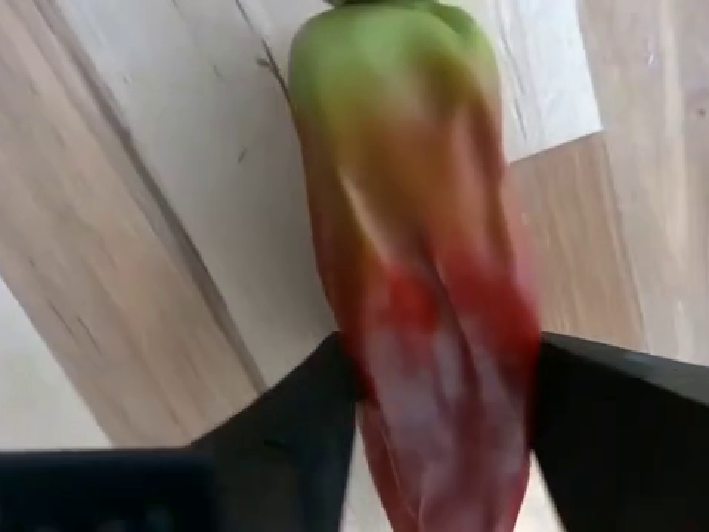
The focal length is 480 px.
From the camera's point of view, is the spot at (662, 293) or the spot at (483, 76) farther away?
spot at (662, 293)
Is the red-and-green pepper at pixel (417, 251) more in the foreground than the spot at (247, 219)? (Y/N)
Y
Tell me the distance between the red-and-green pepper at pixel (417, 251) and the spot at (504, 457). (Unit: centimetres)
4.2
